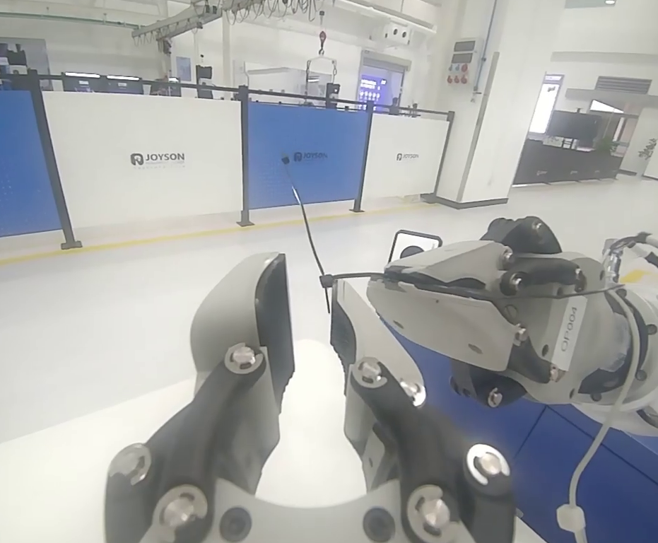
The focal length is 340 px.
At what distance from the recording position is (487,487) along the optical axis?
0.068 m

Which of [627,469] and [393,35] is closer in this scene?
[627,469]

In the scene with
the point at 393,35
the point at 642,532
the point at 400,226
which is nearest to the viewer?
the point at 642,532

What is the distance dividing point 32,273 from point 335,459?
257.2cm

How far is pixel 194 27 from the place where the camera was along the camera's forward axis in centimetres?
606.6

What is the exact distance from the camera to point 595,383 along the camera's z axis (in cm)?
22.5

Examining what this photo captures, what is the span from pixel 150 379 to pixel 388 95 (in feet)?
20.519

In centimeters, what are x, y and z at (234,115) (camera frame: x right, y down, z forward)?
(-78.1, -128.4, 280.0)

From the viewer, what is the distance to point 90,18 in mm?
5218

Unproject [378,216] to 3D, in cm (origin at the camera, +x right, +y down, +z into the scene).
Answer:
(56.0, -61.9, 391.8)

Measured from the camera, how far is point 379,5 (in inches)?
228.29

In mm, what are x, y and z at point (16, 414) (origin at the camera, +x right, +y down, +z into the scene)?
(-1220, 555, 1177)

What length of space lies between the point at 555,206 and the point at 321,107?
3.497 meters

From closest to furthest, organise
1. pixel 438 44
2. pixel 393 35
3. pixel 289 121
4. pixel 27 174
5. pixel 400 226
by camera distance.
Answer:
1. pixel 27 174
2. pixel 289 121
3. pixel 400 226
4. pixel 438 44
5. pixel 393 35

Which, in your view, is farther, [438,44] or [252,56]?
[252,56]

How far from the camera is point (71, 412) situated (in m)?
1.223

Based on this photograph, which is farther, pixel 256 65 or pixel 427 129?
pixel 256 65

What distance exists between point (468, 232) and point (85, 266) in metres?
3.484

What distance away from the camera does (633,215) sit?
4526mm

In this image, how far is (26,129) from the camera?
6.740ft

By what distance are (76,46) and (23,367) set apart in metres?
6.340

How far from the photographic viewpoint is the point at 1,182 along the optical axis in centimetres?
208.0

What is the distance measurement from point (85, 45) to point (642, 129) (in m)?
9.320
